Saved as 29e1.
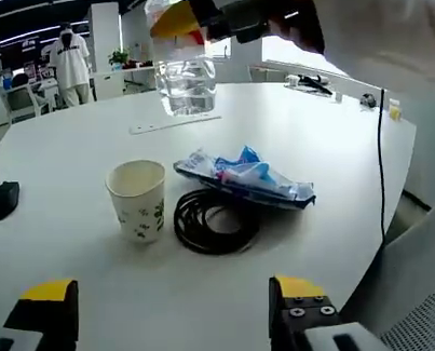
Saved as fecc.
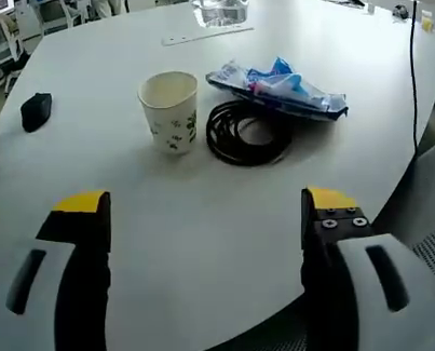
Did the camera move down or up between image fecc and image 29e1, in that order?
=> Up.
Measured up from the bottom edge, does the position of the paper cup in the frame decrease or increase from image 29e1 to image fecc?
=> Increase.
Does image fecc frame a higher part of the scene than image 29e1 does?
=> No.
